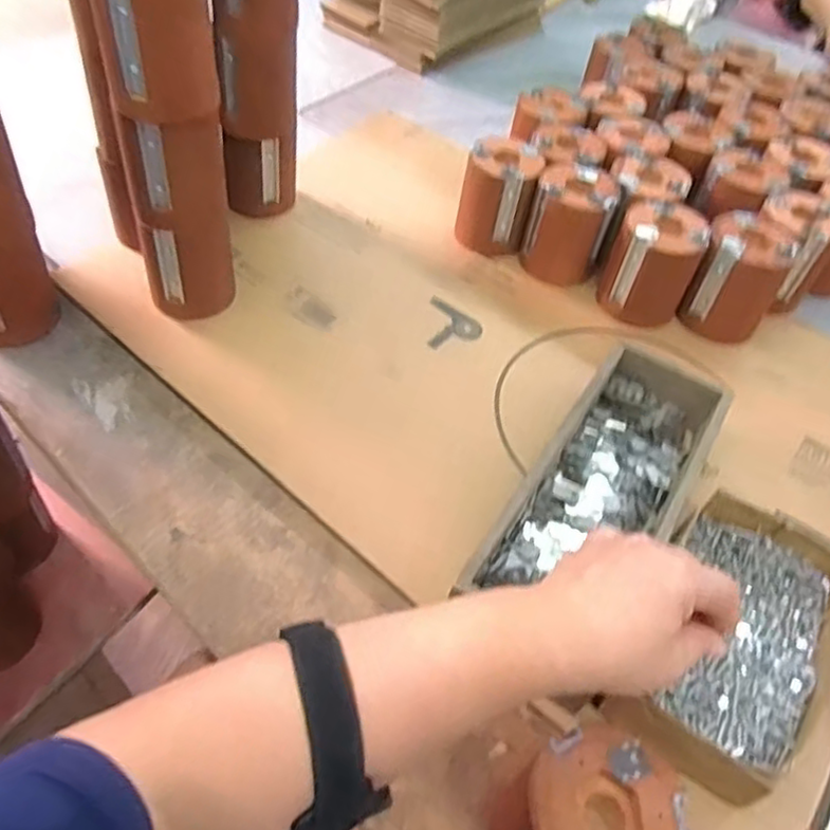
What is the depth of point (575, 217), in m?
0.68
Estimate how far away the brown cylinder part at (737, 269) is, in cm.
67.3
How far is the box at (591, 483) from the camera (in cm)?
52.4
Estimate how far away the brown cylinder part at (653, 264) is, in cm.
68.1
